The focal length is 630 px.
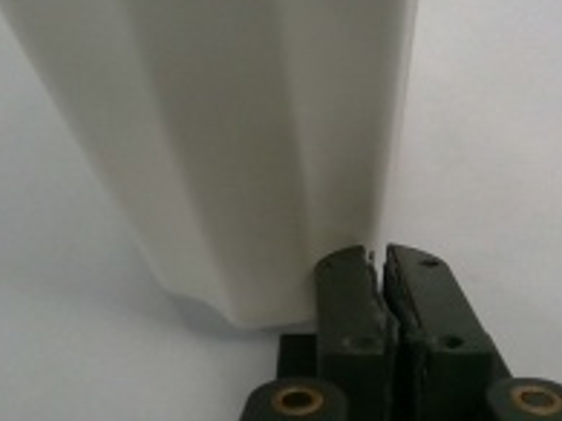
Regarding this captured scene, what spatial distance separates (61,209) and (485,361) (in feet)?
0.31

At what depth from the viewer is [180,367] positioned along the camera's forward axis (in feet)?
0.37

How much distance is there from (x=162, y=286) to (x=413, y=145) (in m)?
0.06

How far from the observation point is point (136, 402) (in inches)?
4.35

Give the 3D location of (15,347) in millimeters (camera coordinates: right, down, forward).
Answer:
(-49, 26, 118)

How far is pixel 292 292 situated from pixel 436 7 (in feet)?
0.30

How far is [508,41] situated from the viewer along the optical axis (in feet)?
0.48

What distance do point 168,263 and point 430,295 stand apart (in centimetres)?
4.7

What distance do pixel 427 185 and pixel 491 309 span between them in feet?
0.10

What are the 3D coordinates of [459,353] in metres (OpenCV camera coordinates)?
(0.020, 0.016, 0.069)

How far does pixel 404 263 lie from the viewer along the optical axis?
0.09 metres

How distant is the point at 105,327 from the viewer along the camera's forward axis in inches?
4.66

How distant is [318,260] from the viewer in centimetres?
8.9

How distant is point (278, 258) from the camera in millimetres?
90

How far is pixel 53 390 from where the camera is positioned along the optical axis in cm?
11.3

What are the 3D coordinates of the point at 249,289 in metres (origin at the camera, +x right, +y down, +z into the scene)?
(-0.005, 0.012, 0.097)

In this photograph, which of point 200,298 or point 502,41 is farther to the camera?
point 502,41

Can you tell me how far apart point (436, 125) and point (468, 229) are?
26 mm

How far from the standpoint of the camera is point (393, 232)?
0.12 metres
